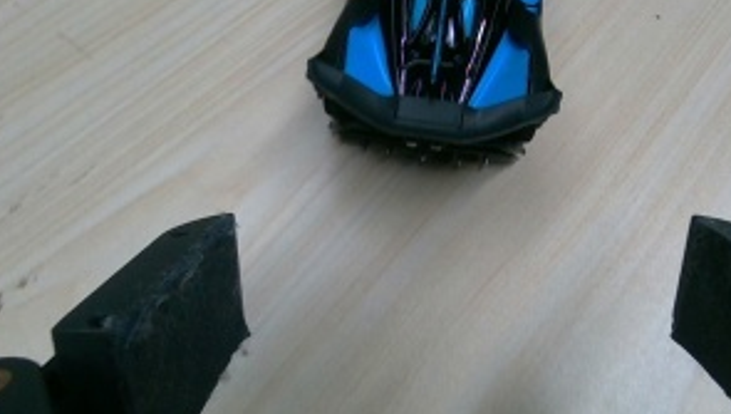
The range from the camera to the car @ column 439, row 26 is 15.5 centimetres.
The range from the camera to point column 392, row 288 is 15.1 centimetres.
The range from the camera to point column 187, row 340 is 7.9 centimetres.
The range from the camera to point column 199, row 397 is 8.2 centimetres.
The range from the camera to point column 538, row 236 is 15.6 centimetres.
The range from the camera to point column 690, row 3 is 19.9 centimetres.
